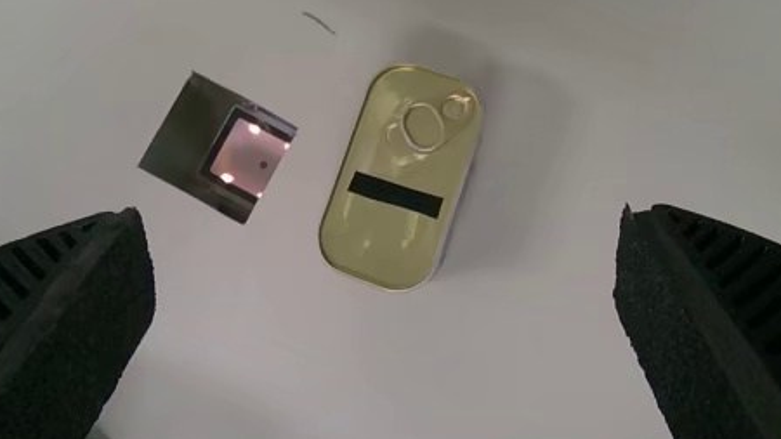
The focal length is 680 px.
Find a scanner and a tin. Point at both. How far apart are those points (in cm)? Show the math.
Scanner: pixel (226, 151), depth ≈ 36.5 cm
Tin: pixel (401, 158), depth ≈ 30.3 cm
Gap in the image plane ≈ 9.7 cm
Depth gap = 36.5 − 30.3 = 6.2 cm
Total distance = √(gap in the image plane² + depth gap²) = √(9.7² + 6.2²) = 11.5 cm
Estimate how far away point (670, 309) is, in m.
0.093
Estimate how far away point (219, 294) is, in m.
0.353
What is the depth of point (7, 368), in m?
0.075
